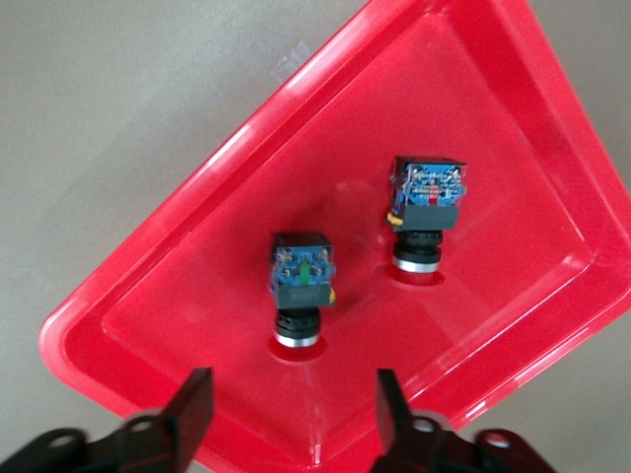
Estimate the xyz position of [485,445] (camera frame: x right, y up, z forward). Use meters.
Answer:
(0.045, -0.055, 0.101)

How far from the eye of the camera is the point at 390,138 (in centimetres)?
22.6

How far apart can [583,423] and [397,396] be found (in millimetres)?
330

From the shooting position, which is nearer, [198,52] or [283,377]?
[198,52]

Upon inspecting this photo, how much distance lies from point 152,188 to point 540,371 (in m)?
0.299

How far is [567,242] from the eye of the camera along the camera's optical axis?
271mm

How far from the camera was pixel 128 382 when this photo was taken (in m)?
0.244

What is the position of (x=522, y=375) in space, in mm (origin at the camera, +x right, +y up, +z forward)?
(153, -101, 284)

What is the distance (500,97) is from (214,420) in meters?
0.290

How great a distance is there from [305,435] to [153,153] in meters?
0.245

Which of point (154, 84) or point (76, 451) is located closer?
point (76, 451)

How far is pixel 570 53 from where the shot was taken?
0.732 ft

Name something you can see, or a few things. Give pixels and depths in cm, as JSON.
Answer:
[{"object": "red tray", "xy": [492, 98], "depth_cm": 22.4}]

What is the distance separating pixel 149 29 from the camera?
0.194 m

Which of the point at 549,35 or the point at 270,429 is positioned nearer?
the point at 549,35

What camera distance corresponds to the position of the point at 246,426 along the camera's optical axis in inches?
11.70

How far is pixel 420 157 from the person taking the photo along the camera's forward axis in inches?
9.02

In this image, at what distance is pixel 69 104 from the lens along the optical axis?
0.665ft
